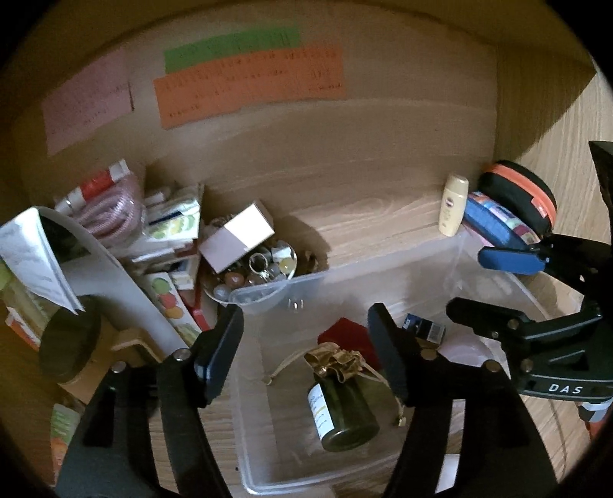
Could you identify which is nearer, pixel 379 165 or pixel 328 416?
pixel 328 416

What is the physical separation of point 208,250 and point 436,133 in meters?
0.340

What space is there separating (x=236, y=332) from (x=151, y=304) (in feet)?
0.388

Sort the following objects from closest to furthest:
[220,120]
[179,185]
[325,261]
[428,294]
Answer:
[220,120]
[179,185]
[428,294]
[325,261]

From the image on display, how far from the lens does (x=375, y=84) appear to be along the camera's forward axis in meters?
0.225

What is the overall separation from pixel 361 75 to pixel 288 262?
23.5 cm

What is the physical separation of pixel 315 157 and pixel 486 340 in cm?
29.1

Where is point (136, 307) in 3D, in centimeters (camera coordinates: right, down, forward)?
(-14.8, 5.2, 16.2)

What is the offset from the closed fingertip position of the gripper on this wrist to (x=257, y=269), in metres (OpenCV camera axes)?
(-0.048, -0.013, 0.102)

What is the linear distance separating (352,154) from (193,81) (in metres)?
0.206

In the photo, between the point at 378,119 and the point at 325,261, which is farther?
the point at 325,261

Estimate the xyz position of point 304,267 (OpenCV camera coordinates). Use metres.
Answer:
(-0.003, 0.025, 0.299)

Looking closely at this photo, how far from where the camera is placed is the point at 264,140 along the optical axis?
0.238m

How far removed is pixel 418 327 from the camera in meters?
0.211

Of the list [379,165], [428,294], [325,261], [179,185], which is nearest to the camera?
[179,185]

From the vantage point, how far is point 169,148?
0.689ft

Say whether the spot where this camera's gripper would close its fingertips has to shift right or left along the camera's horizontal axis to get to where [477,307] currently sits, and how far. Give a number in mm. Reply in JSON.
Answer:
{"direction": "right", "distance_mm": 101}

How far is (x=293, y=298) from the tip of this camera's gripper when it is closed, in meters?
0.085

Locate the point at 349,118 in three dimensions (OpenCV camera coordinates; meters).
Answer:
(0.051, -0.153, 0.246)

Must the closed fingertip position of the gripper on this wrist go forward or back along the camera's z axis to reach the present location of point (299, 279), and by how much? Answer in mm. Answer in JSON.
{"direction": "forward", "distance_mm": 71}

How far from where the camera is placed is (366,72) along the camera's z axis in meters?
0.214

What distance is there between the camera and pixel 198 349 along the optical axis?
0.081 m

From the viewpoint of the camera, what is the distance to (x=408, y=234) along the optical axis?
363 mm

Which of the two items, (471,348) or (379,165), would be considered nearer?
(471,348)

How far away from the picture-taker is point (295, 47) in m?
0.183

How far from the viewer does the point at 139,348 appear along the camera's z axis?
0.524 feet

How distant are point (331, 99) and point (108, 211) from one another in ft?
0.828
